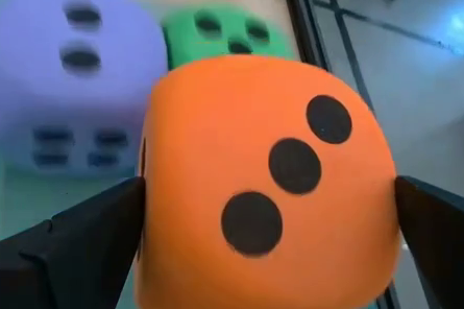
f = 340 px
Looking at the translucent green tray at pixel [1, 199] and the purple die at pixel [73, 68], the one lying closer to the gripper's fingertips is the purple die.
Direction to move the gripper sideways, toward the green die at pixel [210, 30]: left.
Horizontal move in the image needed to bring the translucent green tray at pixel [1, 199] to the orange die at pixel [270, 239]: right.
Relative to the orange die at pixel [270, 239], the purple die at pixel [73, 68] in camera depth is farther.
